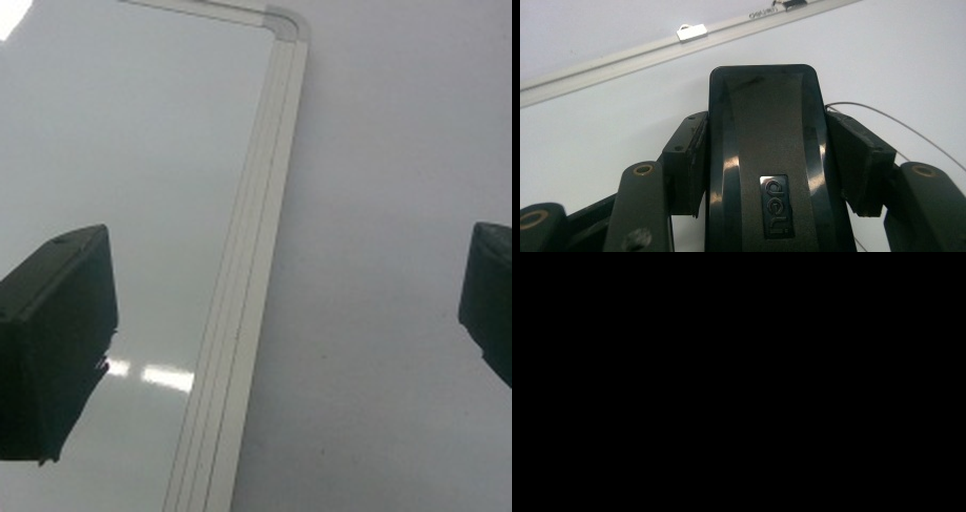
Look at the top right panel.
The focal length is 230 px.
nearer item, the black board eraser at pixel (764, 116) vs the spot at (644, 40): the black board eraser at pixel (764, 116)
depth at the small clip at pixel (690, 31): 144 mm
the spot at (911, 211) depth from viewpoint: 54 mm
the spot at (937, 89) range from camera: 156 mm
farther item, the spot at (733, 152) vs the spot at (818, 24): the spot at (818, 24)
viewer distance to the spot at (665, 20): 168 mm
